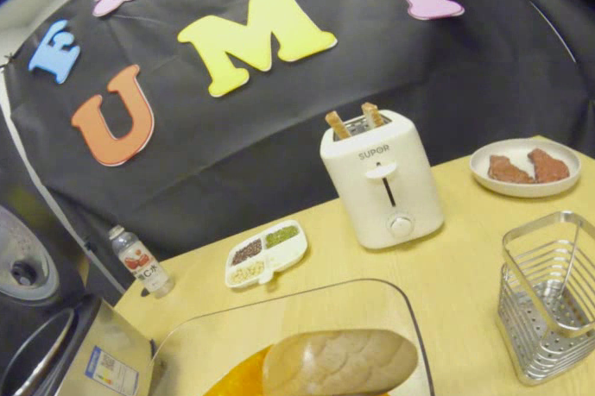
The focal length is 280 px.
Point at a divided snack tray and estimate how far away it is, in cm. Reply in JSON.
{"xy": [267, 254], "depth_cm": 49.3}
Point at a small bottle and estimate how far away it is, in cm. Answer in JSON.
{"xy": [142, 260], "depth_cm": 51.6}
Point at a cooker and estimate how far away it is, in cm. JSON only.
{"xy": [77, 373], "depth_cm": 17.0}
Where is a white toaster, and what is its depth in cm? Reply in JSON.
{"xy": [383, 179], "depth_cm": 29.3}
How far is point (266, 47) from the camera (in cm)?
51.9
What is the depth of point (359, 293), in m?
0.319
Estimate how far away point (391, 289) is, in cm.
29.9
